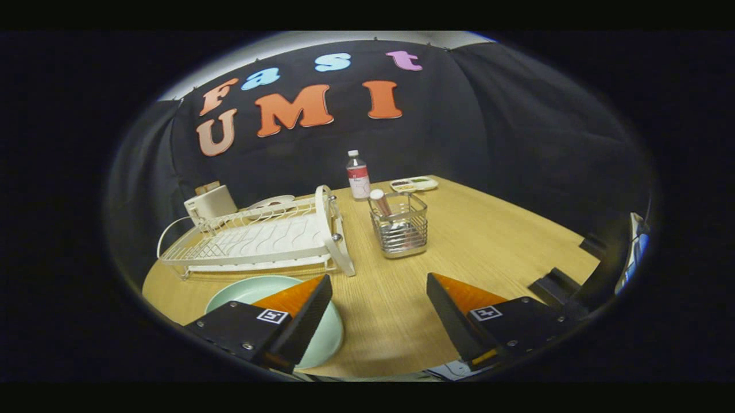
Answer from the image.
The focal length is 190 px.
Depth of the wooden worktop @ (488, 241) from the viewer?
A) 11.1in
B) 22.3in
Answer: A)
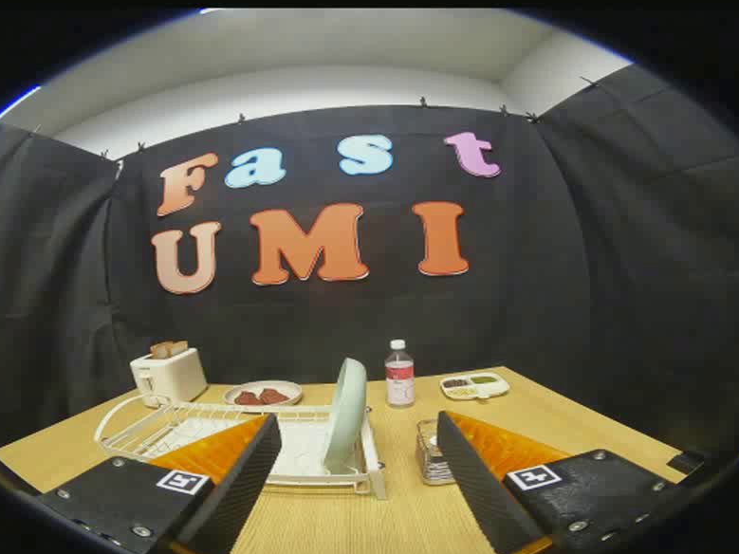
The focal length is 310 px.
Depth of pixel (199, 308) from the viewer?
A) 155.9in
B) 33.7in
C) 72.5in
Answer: B)
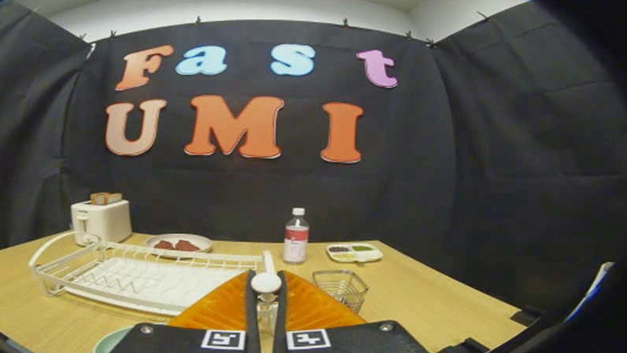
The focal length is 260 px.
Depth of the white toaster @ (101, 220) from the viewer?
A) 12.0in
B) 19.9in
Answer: B)
